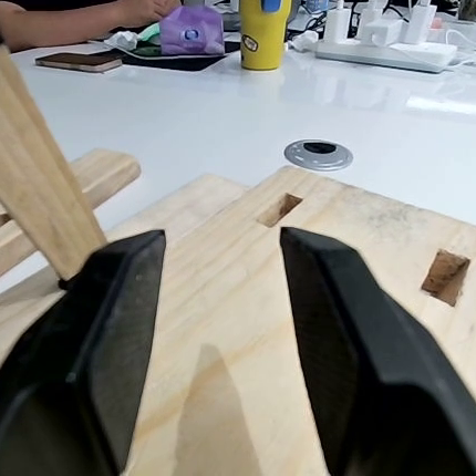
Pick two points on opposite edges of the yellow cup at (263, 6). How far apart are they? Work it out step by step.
True size ~ 7.8 cm
Opposite edges: (239, 6), (290, 7)
Apparent size = sqrt((290 - 239)**2 + (7 - 6)**2) = 51 px
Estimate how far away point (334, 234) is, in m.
0.17
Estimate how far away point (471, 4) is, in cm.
93.7
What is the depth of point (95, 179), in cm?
22.8
